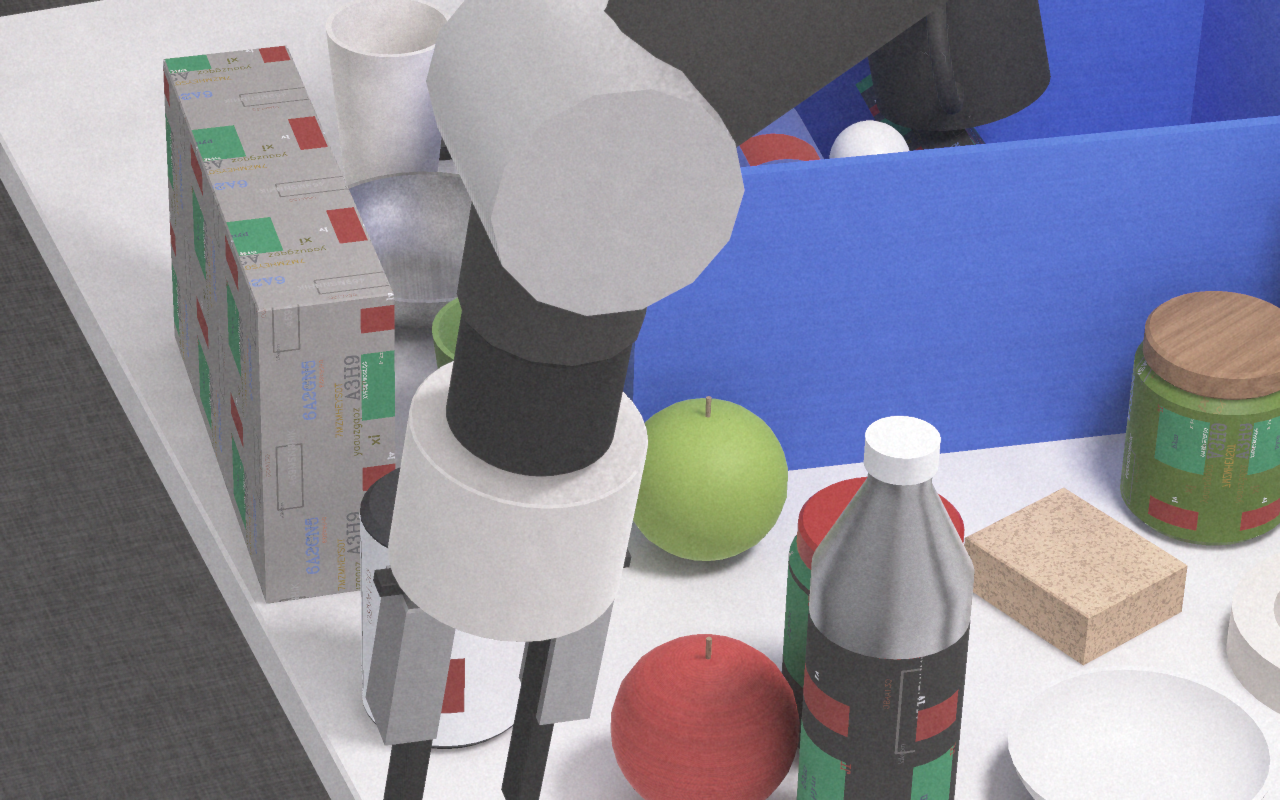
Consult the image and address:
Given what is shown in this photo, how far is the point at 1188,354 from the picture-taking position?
1.90m

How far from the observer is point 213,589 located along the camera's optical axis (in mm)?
2915

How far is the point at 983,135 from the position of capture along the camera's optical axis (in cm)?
221.0

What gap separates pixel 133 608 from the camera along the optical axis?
113.94 inches

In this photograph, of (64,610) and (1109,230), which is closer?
(1109,230)

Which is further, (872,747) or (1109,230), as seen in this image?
(1109,230)

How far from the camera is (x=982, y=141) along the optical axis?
7.113 feet

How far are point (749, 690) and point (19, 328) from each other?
156.9 centimetres

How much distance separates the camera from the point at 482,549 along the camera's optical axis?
4.478 ft

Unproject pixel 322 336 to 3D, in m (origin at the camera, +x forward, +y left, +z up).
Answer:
(1.810, 0.141, 0.028)

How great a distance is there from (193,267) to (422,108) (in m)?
0.21

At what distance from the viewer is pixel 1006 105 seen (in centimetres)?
205.2

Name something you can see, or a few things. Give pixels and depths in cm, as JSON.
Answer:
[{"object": "bottle", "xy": [887, 633], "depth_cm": 164.4}, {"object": "cup", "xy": [384, 85], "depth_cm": 211.1}]

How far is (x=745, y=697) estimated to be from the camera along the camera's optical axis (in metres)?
1.72

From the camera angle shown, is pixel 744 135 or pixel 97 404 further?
pixel 97 404

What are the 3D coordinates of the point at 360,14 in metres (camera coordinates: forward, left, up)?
(2.151, 0.147, 0.203)

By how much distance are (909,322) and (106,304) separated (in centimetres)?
42.6

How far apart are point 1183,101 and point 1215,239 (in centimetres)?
27.6
